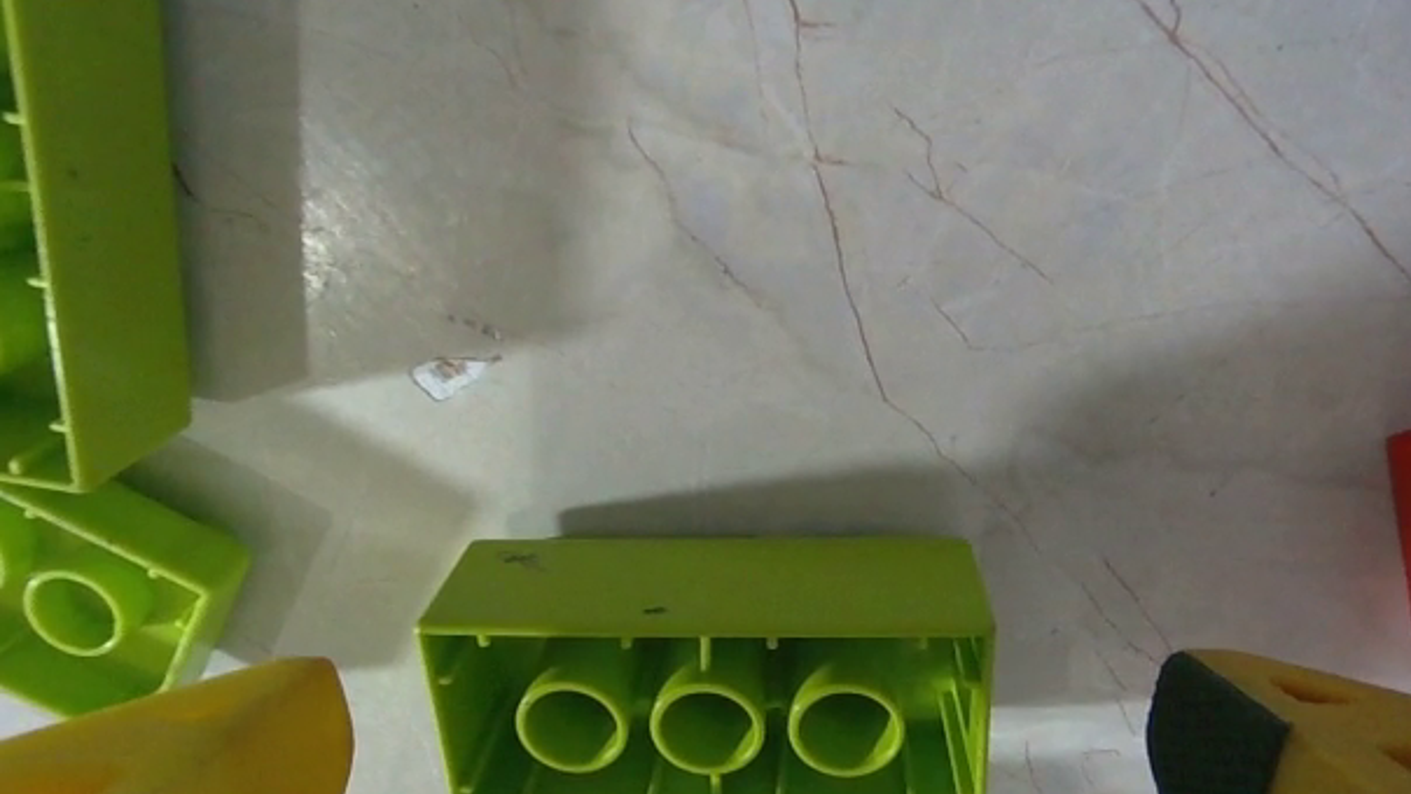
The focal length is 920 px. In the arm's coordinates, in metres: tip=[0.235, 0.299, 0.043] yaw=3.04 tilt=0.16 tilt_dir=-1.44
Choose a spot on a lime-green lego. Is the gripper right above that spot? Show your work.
Lime-green lego: at (725, 694)
Going straight down, the gripper lands at: (754, 640)
Offset right in the image ≈ -0.003 m
Offset up in the image ≈ -0.005 m
Image right, in the arm's axes = (cos(yaw), sin(yaw)) = (cos(3.04), sin(3.04)) = (-0.995, 0.101)
Image up, in the arm's axes = (-sin(yaw), cos(yaw)) = (-0.101, -0.995)
Move = offset right × image right + offset up × image up = -0.003 × (-0.995, 0.101) + (-0.005) × (-0.101, -0.995) = (0.003, 0.005) m
Target = tip + move = (0.235, 0.299) + (0.003, 0.005) = (0.238, 0.304) m
Distance to move = √(0.003² + 0.005²) = 0.006 m
Lined up (within 0.02 m)? 0.006 < 0.02, so yes
